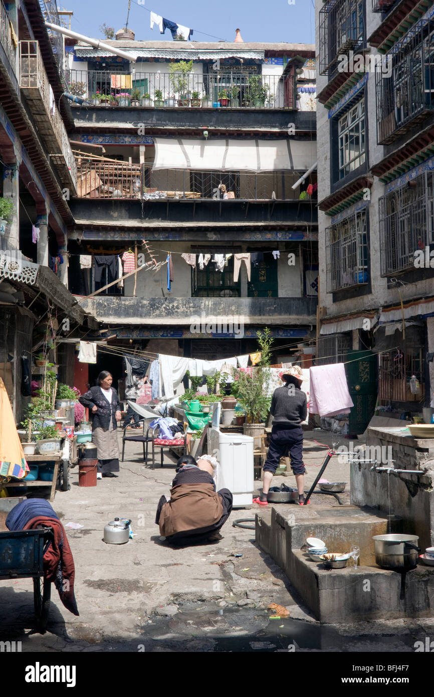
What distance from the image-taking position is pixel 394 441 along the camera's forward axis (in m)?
5.98

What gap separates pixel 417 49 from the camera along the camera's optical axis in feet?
44.9

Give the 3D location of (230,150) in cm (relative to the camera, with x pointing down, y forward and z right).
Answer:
(-758, 2366, 51)

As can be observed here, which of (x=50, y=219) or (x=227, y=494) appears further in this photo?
(x=50, y=219)

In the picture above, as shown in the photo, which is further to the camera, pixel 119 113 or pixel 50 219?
pixel 119 113

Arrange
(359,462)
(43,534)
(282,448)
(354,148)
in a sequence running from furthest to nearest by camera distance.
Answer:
1. (354,148)
2. (282,448)
3. (359,462)
4. (43,534)

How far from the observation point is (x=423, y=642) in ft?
14.6

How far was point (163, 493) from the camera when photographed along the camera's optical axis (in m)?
10.1

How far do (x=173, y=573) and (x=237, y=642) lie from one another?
170 centimetres

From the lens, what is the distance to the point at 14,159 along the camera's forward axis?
12664 millimetres

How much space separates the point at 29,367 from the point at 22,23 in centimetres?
815

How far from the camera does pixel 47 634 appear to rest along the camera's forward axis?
468cm

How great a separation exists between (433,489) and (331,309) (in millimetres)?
15094

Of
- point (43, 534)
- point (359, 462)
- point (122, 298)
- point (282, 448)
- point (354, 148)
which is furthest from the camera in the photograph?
point (122, 298)

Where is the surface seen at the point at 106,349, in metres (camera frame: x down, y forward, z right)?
(0.05, 23.69, -4.23)

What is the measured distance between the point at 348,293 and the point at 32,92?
10.2 metres

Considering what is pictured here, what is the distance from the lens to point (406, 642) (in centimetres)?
448

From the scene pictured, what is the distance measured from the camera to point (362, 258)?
17.3 meters

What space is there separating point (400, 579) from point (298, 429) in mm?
3761

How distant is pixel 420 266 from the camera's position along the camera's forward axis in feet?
43.7

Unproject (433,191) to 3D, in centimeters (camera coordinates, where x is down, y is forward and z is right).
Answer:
(-333, 1312, 459)

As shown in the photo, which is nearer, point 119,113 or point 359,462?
point 359,462

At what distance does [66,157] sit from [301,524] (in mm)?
17289
